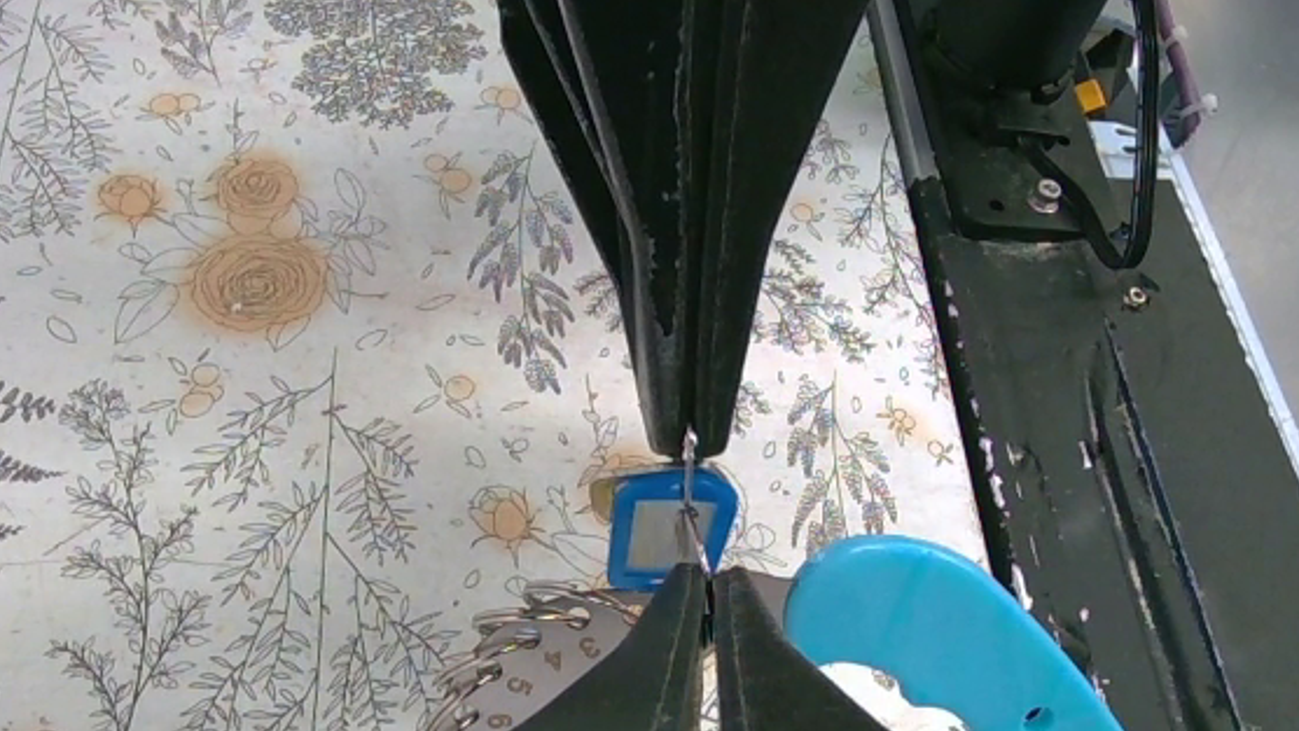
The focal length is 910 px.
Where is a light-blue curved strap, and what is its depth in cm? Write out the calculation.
Location: (905, 608)
Opposite edges: (941, 707), (1004, 590)
Apparent size = √((1004 − 941)² + (707 − 590)²) = 133 px
Real size ≈ 2.5 cm
Depth = focal length × real size ÷ apparent size = 910 × 2.5 ÷ 133 = 17.1 cm
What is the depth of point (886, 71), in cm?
39.8
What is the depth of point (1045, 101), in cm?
38.2
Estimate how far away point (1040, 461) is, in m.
0.311
